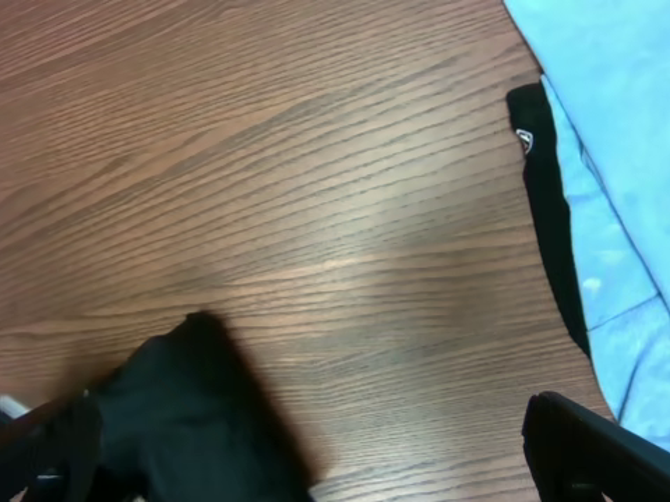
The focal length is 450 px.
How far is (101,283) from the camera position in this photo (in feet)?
1.230

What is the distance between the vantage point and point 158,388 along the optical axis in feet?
1.113

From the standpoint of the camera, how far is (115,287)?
373 millimetres

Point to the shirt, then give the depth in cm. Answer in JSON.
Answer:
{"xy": [197, 410], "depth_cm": 33.6}

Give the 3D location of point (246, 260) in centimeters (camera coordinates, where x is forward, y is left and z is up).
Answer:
(34.9, 6.9, -0.7)

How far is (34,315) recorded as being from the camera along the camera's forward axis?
15.38 inches

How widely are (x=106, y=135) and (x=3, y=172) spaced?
0.110 meters

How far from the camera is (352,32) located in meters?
0.317

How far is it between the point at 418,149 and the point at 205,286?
0.193 metres

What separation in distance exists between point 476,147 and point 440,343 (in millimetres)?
140

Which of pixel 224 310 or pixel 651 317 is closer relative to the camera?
pixel 651 317

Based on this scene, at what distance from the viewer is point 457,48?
1.006 ft

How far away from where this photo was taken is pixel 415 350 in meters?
0.334

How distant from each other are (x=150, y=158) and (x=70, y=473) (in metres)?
0.312

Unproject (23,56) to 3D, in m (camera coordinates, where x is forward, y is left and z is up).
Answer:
(0.365, 0.264, 0.165)

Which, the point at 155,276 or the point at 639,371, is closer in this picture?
the point at 639,371

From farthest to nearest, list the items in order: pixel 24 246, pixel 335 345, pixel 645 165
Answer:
pixel 24 246 > pixel 335 345 > pixel 645 165

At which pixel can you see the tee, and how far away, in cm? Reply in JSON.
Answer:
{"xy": [665, 140], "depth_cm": 27.6}

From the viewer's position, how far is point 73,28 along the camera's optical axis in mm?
354
